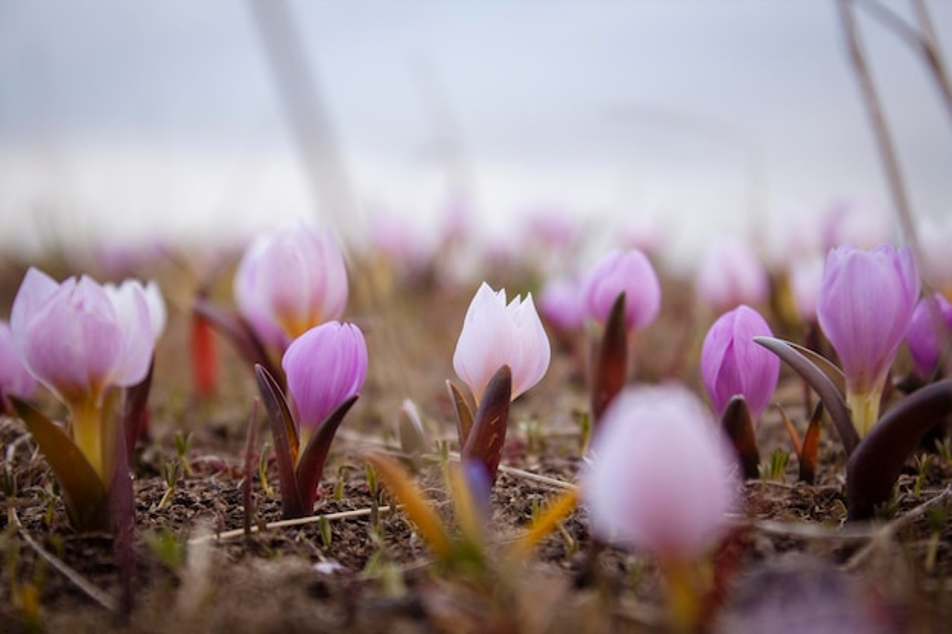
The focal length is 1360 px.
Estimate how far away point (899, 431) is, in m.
0.321
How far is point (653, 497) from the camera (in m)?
0.252
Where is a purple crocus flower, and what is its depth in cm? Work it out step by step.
Pixel: (867, 318)
Endpoints: (861, 435), (872, 250)
Apparent span = sqrt((872 - 861)**2 + (435 - 250)**2) = 185 px
Physical span ~ 4.6 cm
Distance from the camera = focal length * physical span / apparent span = 1360 * 4.6 / 185 = 33.8 cm
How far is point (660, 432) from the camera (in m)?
0.249
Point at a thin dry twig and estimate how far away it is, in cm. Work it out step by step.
Pixel: (456, 458)
Endpoints: (338, 434), (575, 485)
Apparent span = sqrt((575 - 338)**2 + (485 - 434)**2) = 242 px
Physical span ~ 6.3 cm
Distance from the camera = focal length * physical span / apparent span = 1360 * 6.3 / 242 = 35.4 cm
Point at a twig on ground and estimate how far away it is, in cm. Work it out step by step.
Pixel: (288, 523)
Endpoints: (189, 542), (391, 508)
Apparent span = sqrt((391 - 189)**2 + (542 - 508)**2) = 205 px
Physical span ~ 4.9 cm
Distance from the camera = focal length * physical span / apparent span = 1360 * 4.9 / 205 = 32.5 cm
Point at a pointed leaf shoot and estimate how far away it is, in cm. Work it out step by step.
Pixel: (282, 440)
Endpoints: (260, 364), (297, 516)
Apparent span = sqrt((297 - 260)**2 + (516 - 364)**2) = 156 px
Physical span ~ 3.9 cm
Distance from the camera = focal length * physical span / apparent span = 1360 * 3.9 / 156 = 34.0 cm
